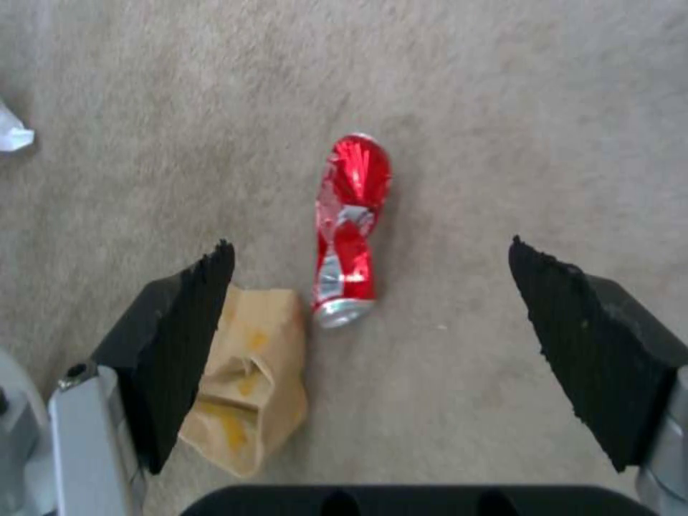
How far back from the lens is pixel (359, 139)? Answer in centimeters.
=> 30.5 centimeters
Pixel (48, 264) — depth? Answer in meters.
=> 0.475 meters
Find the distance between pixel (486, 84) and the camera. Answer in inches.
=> 13.1 inches
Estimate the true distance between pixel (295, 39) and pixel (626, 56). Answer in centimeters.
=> 32.8 centimeters
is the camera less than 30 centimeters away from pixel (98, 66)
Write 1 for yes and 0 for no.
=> 0
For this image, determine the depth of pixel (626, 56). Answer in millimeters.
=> 297 millimeters
